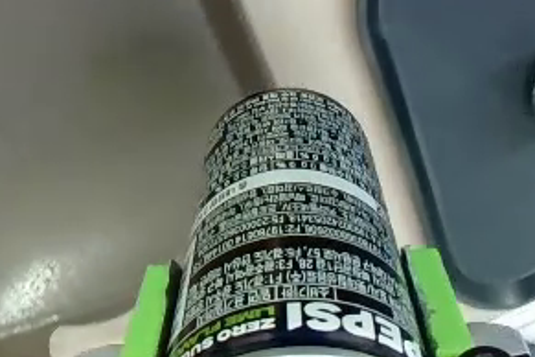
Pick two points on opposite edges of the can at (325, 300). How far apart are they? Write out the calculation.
True size ≈ 4.3 cm
Opposite edges: (179, 300), (410, 300)
Apparent size = 410 − 179 = 231 px
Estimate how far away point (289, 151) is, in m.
0.149
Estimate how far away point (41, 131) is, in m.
0.328
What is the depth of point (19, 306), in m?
0.367
